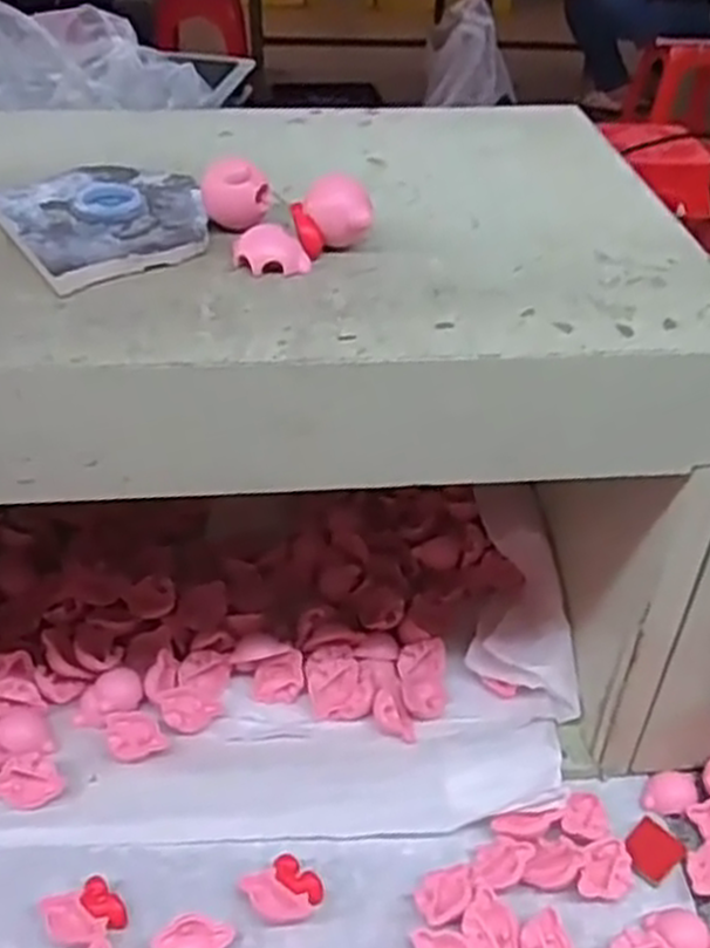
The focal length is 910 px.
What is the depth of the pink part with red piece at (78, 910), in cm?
45.5
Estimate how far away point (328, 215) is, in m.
0.37
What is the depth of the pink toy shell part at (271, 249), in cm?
37.5
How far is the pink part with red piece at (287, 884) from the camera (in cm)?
46.9
